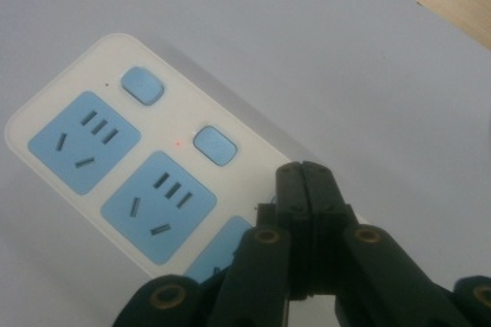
A gripper closing on the blue button seen at (x=142, y=84) needs an opening of about 0.012 m.
The longest visible dimension of the blue button seen at (x=142, y=84) is 0.018 m.
